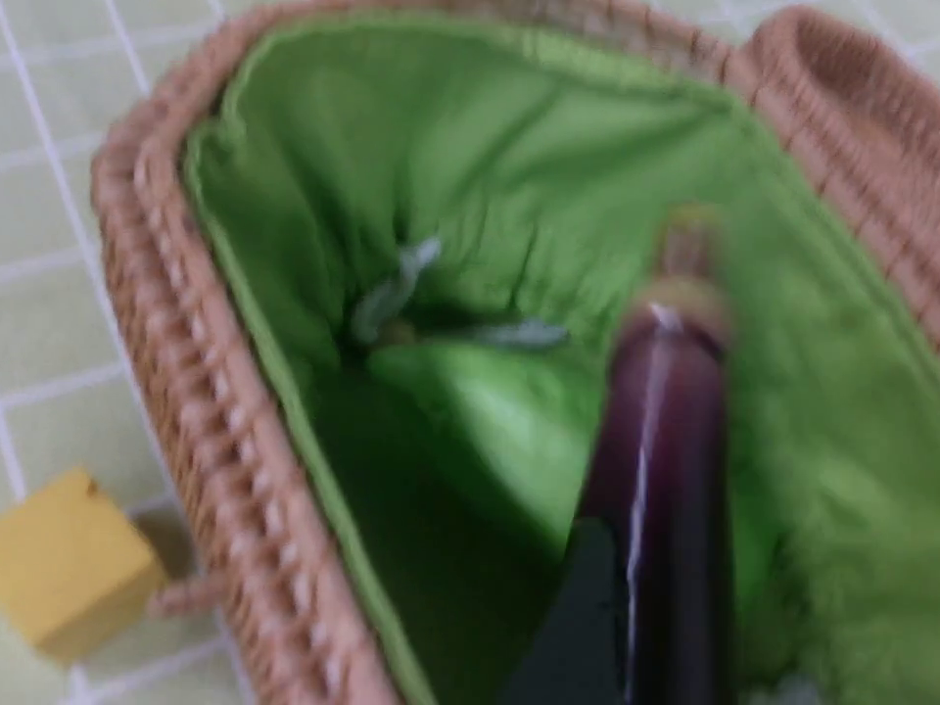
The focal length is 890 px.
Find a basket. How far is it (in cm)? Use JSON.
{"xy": [209, 469], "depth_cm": 16.3}
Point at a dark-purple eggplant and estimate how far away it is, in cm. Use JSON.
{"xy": [669, 469], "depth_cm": 12.4}
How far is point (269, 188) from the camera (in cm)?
20.7
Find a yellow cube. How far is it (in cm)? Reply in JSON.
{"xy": [61, 564], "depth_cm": 22.3}
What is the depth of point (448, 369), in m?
0.249
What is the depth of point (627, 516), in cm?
11.7
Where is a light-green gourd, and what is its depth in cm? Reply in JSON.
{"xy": [493, 422], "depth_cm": 24.6}
